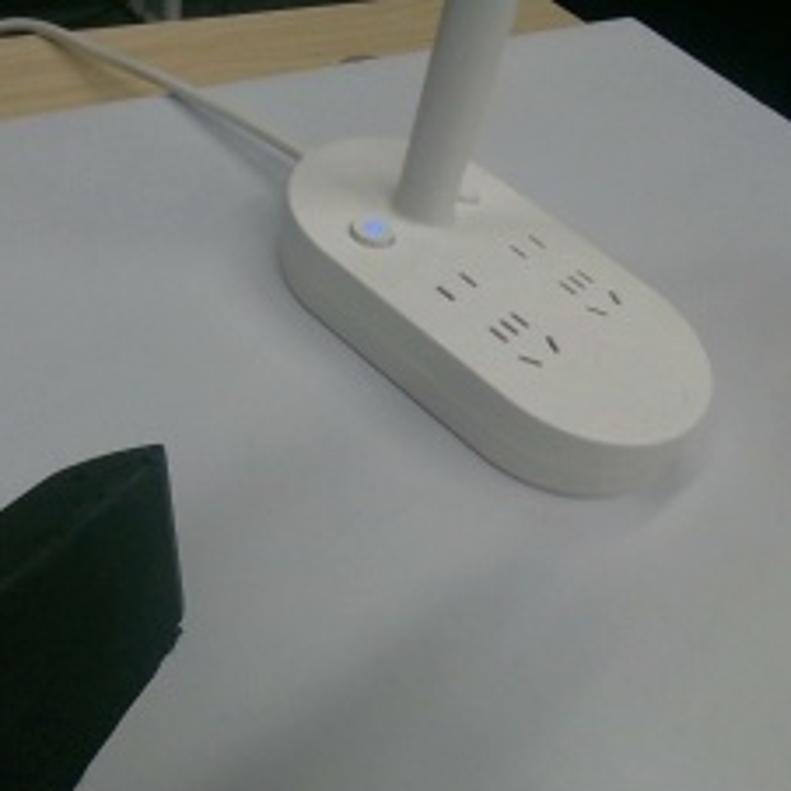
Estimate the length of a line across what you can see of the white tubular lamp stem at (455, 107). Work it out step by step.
Physical size ≈ 2.1 cm
Edges: (421, 97), (481, 115)
Size in the image = √((481 - 421)² + (115 - 97)²) = 63 px
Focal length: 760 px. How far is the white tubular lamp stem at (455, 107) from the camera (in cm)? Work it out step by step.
Distance from the camera = focal length × physical size / size in the image = 760 × 2.1 / 63 = 25.3 cm
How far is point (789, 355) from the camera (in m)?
0.356
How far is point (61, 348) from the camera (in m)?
0.239
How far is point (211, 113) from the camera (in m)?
0.342
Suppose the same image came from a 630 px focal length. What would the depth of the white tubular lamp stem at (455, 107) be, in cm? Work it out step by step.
Distance from the camera = focal length × physical size / size in the image = 630 × 2.1 / 63 = 21.0 cm
